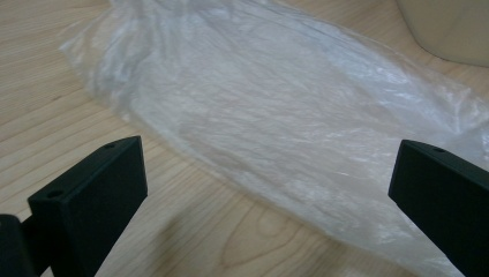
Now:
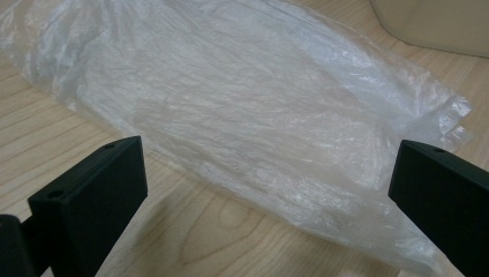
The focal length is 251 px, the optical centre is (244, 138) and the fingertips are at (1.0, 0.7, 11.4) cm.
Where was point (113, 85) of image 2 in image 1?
[161, 99]
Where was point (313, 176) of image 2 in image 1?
[349, 189]
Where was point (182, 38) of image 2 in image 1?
[223, 56]
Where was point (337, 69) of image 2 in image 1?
[372, 86]
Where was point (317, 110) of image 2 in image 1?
[353, 125]
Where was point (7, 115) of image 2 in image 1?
[73, 125]
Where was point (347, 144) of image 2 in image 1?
[384, 159]
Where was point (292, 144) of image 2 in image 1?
[328, 158]
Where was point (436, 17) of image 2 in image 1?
[476, 33]
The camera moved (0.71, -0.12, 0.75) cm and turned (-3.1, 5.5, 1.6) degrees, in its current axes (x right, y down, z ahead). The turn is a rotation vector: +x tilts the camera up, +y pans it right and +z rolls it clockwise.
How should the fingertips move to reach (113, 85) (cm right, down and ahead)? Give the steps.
Match in image 1: (161, 99)
Lens distortion: small
With the camera's turn undone = (161, 99) rotated by (3.1, -5.5, -1.6) degrees = (131, 86)
Disparity in x = 131 − 113 = 18 px
Pixels from centre = 131 − 244 = -113 px
Depth = (focal length × move right − pixels from centre × move ahead) / disparity = (251 × 0.71 − (-113) × 0.75) / 18 = (178.21 − (-84.75)) / 18 = 262.96 / 18 = 14.6 cm
Right of the camera = (x − centre x) × depth / focal length = (113 − 244) × 14.6 / 251 = -7.6 cm
Down from the camera = (y − centre y) × depth / focal length = (85 − 138) × 14.6 / 251 = -3.1 cm
Offset = (right, down, depth) − fingertips = (-7.6, -3.1, 14.6) − (1.0, 0.7, 11.4) = (-8.6, -3.8, 3.2) cm
Between the fingers? no
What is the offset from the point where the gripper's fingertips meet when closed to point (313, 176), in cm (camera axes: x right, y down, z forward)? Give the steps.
Match in image 1: (349, 189)
Lens distortion: small
With the camera's turn undone = (349, 189) rotated by (3.1, -5.5, -1.6) degrees = (322, 171)
Disparity in x = 322 − 313 = 9 px, too small to triangulate
Depth by eye ≈ 12.0 cm
Right of the camera = (x − centre x) × depth / focal length = (313 − 244) × 12.0 / 251 = 3.3 cm
Down from the camera = (y − centre y) × depth / focal length = (176 − 138) × 12.0 / 251 = 1.8 cm
Offset = (right, down, depth) − fingertips = (3.3, 1.8, 12.0) − (1.0, 0.7, 11.4) = (2.3, 1.1, 0.6) cm
Between the fingers? maybe
